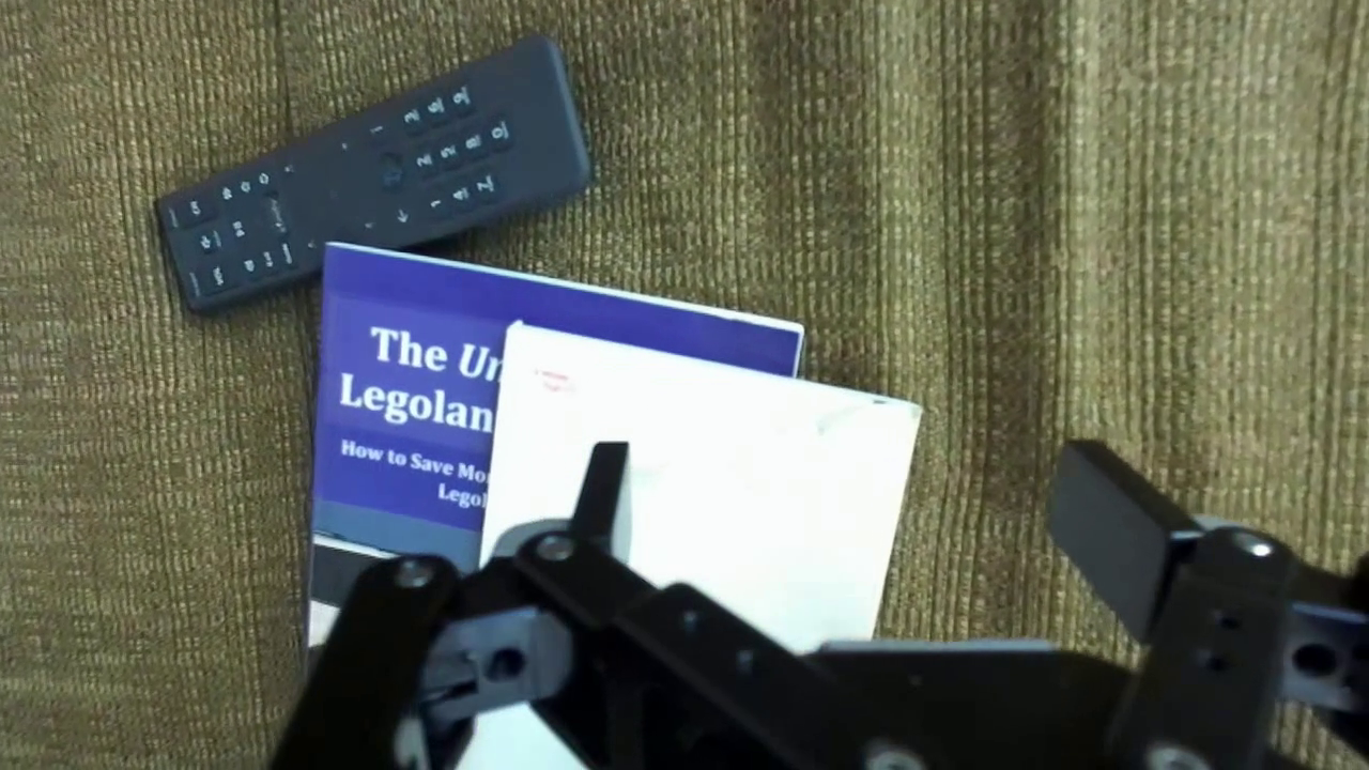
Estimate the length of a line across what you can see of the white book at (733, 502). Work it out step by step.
Actual span ≈ 12.7 cm
Edge pixels: (493, 453), (893, 535)
Apparent span = √((893 - 493)² + (535 - 453)²) = 408 px
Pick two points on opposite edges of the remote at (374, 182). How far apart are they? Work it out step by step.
Actual span ≈ 4.5 cm
Edge pixels: (346, 118), (403, 247)
Apparent span = √((403 - 346)² + (247 - 118)²) = 141 px
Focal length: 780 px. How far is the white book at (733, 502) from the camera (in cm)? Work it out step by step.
Depth = focal length · actual span / apparent span = 780 · 12.7 / 408 = 24.3 cm
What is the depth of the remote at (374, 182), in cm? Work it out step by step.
Depth = focal length · actual span / apparent span = 780 · 4.5 / 141 = 24.9 cm
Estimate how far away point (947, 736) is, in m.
0.081
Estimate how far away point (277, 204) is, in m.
0.267
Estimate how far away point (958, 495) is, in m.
0.227
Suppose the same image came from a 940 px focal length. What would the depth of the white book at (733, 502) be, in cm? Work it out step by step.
Depth = focal length · actual span / apparent span = 940 · 12.7 / 408 = 29.3 cm
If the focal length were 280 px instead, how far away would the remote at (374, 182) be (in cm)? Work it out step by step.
Depth = focal length · actual span / apparent span = 280 · 4.5 / 141 = 8.9 cm
